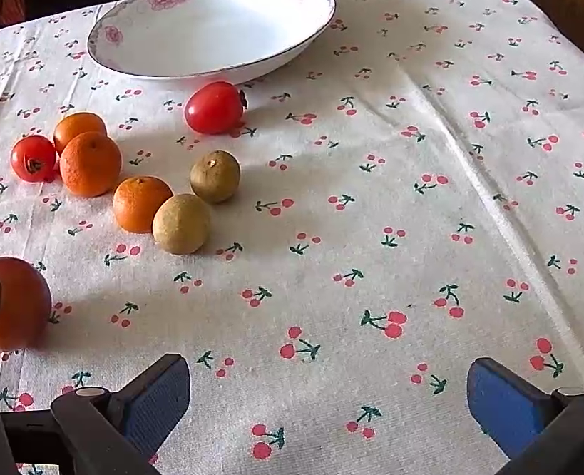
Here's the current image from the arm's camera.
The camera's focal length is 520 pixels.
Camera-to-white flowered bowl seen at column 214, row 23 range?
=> Approximately 386 millimetres
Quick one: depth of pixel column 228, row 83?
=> Approximately 294 millimetres
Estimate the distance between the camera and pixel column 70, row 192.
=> Approximately 272 millimetres
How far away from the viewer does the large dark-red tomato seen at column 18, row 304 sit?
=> Approximately 191 millimetres
